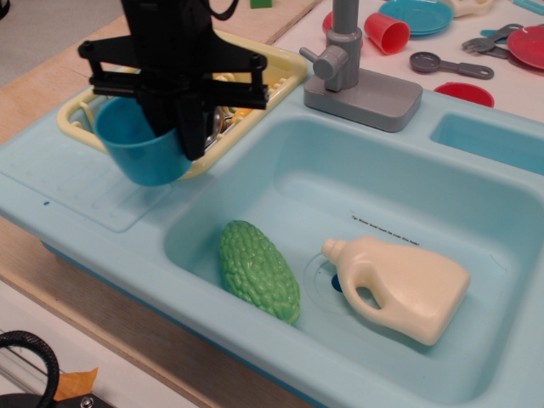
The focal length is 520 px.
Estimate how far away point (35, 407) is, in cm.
26.3
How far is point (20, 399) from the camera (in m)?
0.266
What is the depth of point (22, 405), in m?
0.264
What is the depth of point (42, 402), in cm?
26.5
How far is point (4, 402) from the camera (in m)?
0.265
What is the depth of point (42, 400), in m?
0.265
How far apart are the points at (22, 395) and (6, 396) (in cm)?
0.8
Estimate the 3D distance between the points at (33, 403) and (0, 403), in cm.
1.7
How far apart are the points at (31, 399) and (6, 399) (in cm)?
1.3
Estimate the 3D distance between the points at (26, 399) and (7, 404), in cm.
1.0
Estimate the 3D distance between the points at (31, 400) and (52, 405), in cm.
1.2
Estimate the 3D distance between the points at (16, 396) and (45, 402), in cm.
1.7
